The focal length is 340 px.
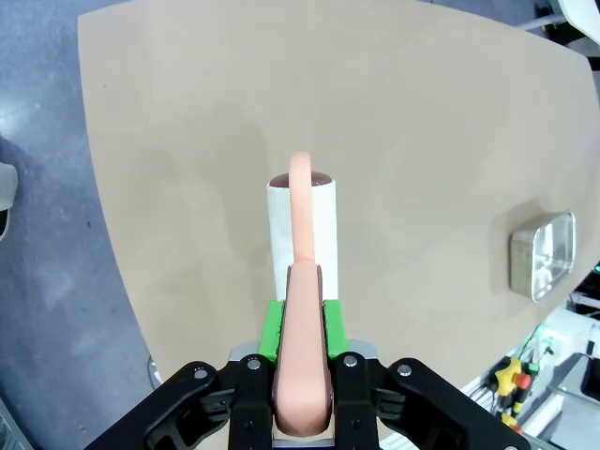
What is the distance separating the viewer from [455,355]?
1.497 ft

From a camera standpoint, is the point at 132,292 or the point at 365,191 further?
the point at 365,191

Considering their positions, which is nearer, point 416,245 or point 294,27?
point 294,27

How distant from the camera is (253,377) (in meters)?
0.101

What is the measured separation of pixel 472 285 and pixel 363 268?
0.668 feet

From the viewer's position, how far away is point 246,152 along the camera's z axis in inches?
12.12

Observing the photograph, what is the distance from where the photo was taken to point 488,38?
432 millimetres

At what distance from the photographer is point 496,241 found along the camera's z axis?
46.7 centimetres

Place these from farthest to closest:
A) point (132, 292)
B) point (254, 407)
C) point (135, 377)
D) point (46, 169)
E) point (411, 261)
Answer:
1. point (135, 377)
2. point (46, 169)
3. point (411, 261)
4. point (132, 292)
5. point (254, 407)

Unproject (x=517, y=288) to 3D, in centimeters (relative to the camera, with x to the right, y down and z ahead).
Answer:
(36.2, 9.6, 47.6)

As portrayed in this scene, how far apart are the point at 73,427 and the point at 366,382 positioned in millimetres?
1505

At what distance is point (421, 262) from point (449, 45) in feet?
1.000

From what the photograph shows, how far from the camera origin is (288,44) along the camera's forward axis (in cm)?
31.1

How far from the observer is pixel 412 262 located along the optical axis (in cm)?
39.9

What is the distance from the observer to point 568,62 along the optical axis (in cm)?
56.9

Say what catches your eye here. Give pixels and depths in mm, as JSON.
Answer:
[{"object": "table", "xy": [187, 141], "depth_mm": 286}, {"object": "pan", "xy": [544, 253], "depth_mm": 537}, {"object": "roller", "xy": [302, 230], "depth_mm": 166}]

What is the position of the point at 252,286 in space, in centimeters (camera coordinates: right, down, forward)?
(-4.4, 5.4, 32.3)

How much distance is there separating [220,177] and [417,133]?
0.240 meters
